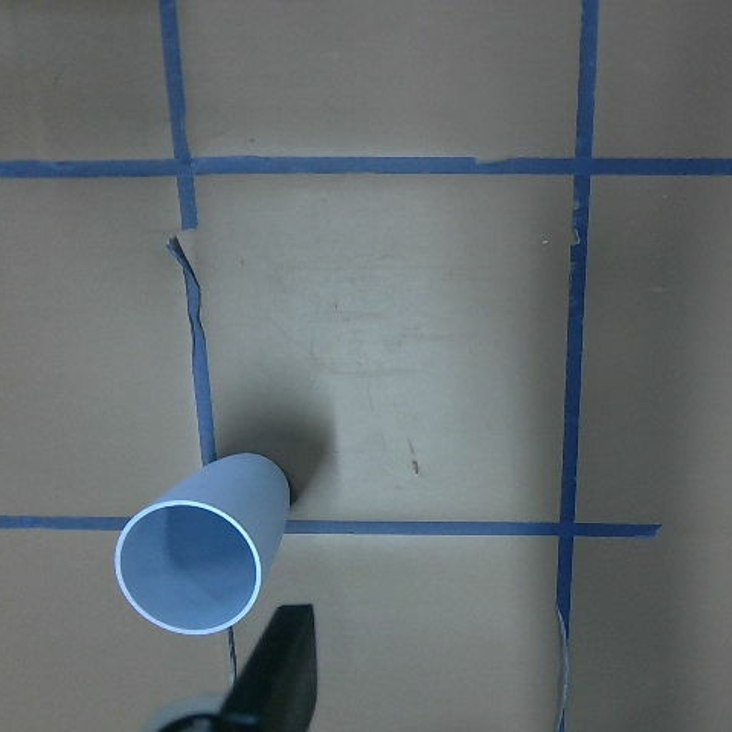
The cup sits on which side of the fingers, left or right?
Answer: Should be left.
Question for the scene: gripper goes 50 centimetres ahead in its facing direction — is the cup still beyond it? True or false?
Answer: false
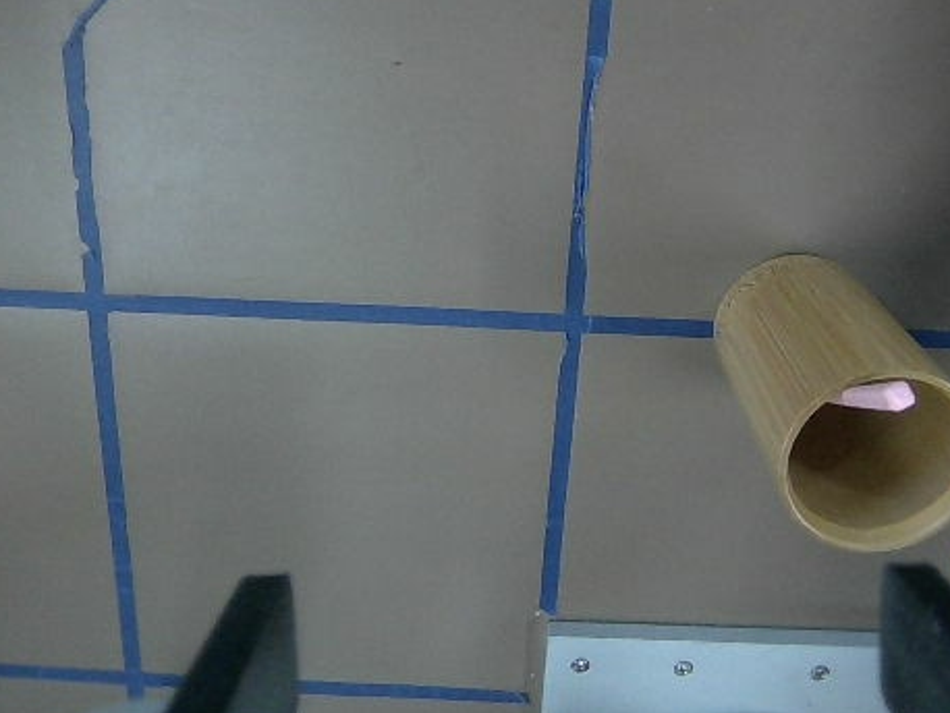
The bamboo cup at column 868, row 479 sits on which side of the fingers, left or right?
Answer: Should be right.
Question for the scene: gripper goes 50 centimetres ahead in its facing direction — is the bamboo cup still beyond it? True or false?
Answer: false
